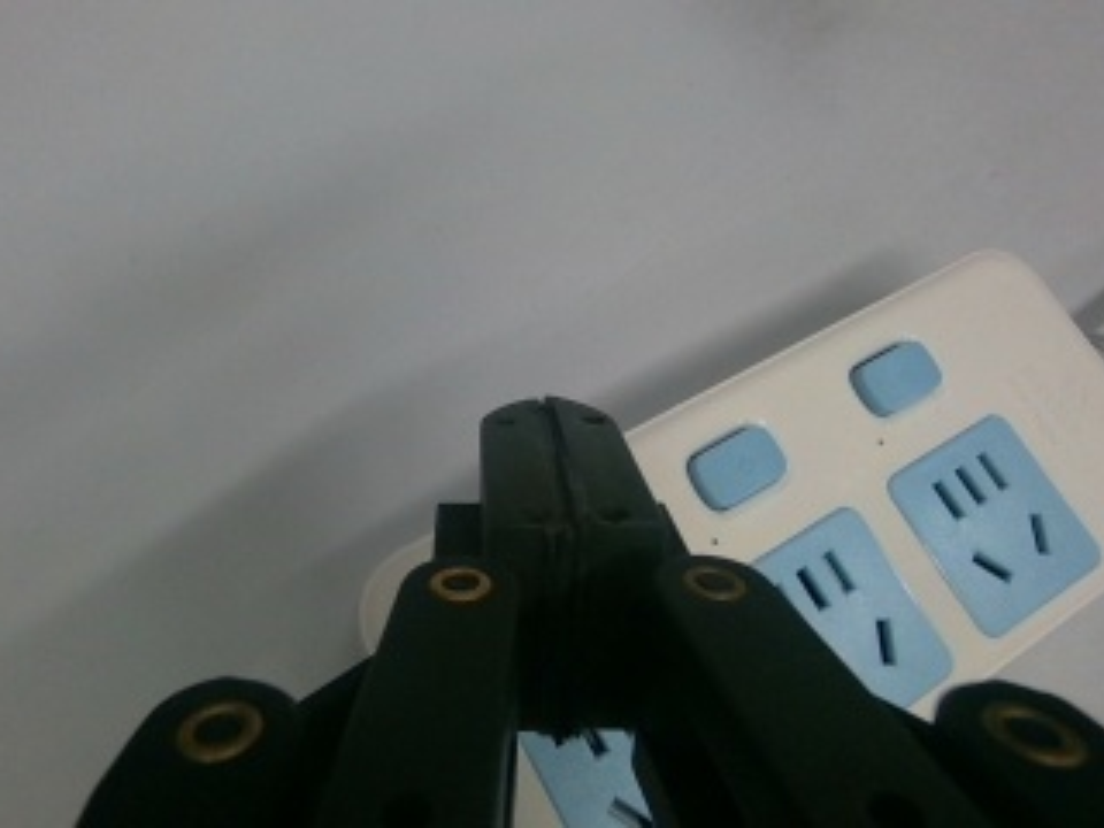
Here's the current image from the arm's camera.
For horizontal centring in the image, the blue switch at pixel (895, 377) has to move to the left.
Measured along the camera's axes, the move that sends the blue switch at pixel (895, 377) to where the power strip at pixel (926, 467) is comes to 0.4 cm to the right, 1.8 cm down and 0.4 cm back.
